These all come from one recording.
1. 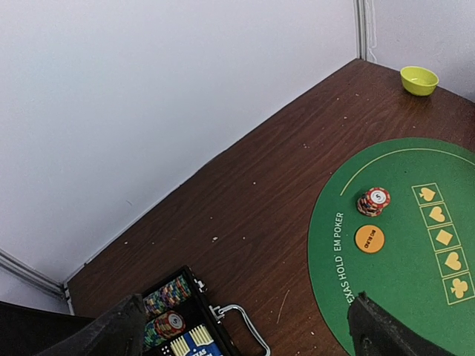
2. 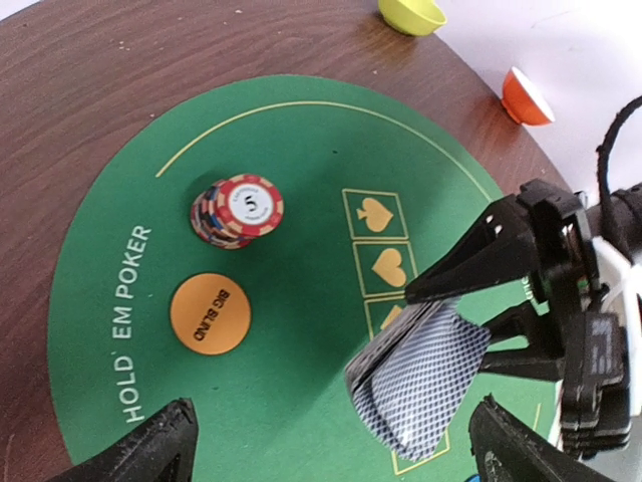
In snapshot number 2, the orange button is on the left.
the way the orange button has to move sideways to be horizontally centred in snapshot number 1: left.
